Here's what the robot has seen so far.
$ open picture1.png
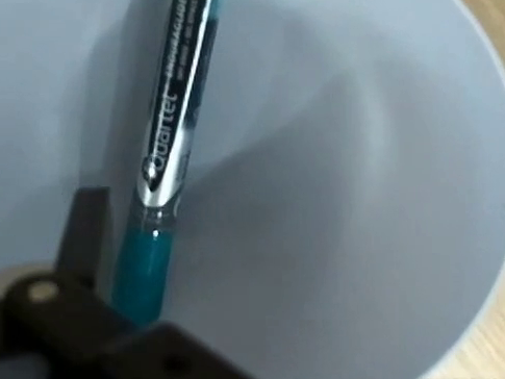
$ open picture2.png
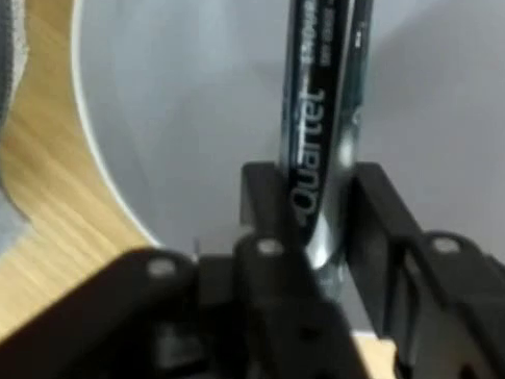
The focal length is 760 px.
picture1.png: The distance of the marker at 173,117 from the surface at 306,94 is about 5.0 cm.
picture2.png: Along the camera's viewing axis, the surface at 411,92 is 25.9 cm out.
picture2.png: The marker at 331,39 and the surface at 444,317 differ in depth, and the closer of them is the surface at 444,317.
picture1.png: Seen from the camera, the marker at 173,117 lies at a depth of 23.4 cm.
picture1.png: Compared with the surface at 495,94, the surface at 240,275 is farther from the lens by 7.3 cm.
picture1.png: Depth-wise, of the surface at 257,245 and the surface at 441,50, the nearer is the surface at 441,50.
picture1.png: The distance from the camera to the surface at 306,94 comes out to 25.9 cm.
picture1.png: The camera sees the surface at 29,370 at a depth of 11.2 cm.
